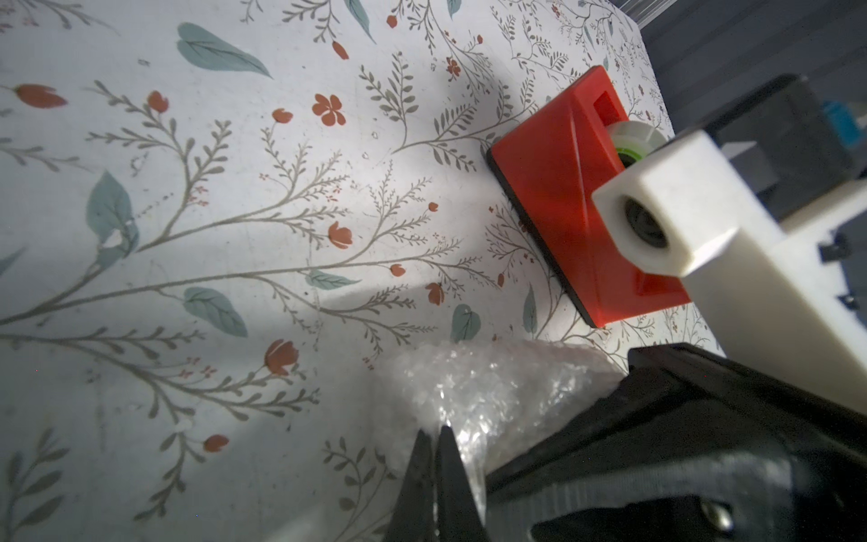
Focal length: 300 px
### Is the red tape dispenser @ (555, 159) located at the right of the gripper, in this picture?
Yes

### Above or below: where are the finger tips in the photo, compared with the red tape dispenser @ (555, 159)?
Below

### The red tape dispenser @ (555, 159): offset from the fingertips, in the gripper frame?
Right 7.3 cm / up 6.2 cm / forward 12.6 cm

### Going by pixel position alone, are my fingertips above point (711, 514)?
Yes

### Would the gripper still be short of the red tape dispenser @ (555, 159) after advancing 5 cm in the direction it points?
Yes

